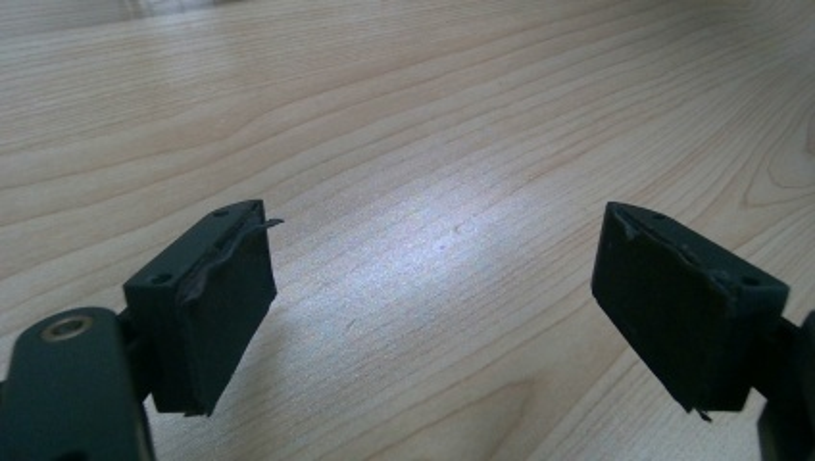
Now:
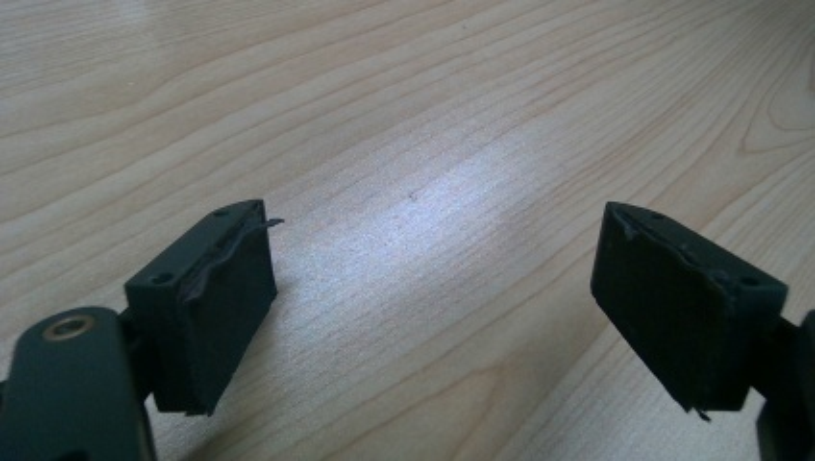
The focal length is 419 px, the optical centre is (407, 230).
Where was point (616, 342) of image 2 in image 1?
[631, 366]
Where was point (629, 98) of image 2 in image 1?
[644, 152]
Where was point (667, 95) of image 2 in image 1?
[678, 150]
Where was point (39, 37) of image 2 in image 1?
[149, 80]
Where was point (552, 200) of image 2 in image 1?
[576, 239]
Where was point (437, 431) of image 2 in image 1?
[477, 433]
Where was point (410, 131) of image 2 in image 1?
[454, 173]
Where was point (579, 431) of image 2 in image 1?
[599, 442]
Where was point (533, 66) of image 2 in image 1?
[560, 120]
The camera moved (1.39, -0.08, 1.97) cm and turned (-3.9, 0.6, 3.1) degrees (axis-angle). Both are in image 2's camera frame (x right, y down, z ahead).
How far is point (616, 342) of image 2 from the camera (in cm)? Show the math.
Match in image 1: (631, 366)
Lens distortion: small
Without the rotation = (631, 366) rotated by (3.9, -0.6, -3.1) degrees = (627, 323)
Parallax in y = 323 - 342 = -19 px
Pixels from centre = 323 - 230 = 93 px
Depth = (focal length · move down - pixels from centre · move ahead) / parallax = (419 · (-0.08) - 93 · 1.97) / (-19) = (-33.52 - 183.21) / (-19) = -216.73 / (-19) = 11.4 cm
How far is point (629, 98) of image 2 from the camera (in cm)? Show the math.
Match in image 1: (644, 152)
Lens distortion: small
Without the rotation = (644, 152) rotated by (3.9, -0.6, -3.1) degrees = (637, 110)
Parallax in y = 110 - 98 = 12 px
Pixels from centre = 110 - 230 = -120 px
Depth = (focal length · move down - pixels from centre · move ahead) / parallax = (419 · (-0.08) - (-120) · 1.97) / 12 = (-33.52 - (-236.4)) / 12 = 202.88 / 12 = 16.9 cm
